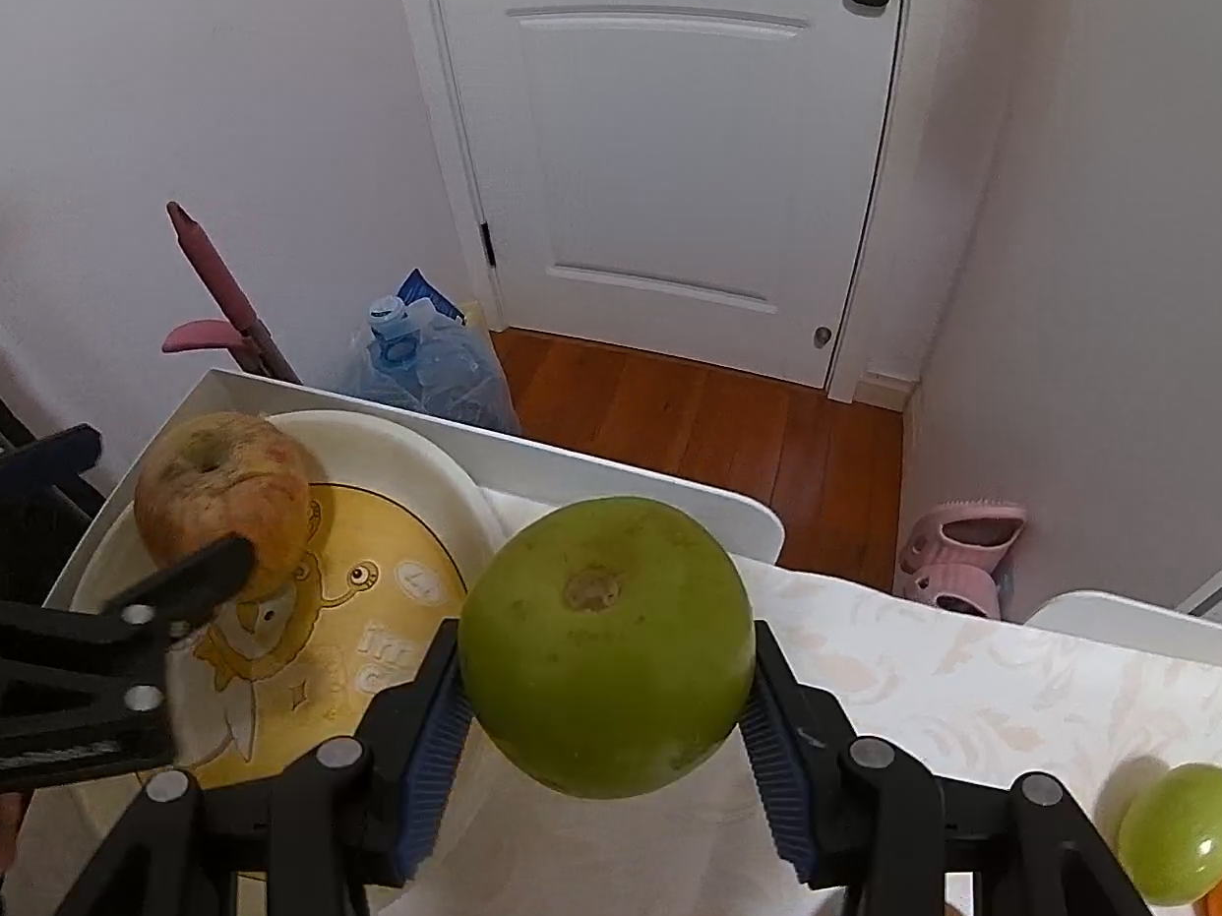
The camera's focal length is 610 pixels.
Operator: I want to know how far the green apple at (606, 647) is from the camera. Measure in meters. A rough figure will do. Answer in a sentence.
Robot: The depth of the green apple at (606, 647) is 0.08 m.
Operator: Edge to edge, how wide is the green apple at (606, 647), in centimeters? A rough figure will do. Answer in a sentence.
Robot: For the green apple at (606, 647), the width is 4 cm.
